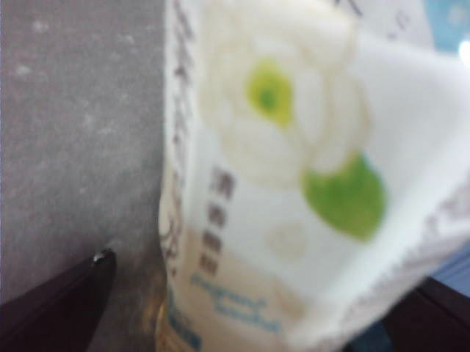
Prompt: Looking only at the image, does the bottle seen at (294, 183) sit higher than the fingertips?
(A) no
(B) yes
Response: (B)

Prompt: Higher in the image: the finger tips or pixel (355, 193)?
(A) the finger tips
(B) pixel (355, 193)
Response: (B)

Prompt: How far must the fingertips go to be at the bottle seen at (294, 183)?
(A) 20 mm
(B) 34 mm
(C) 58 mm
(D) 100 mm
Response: (B)

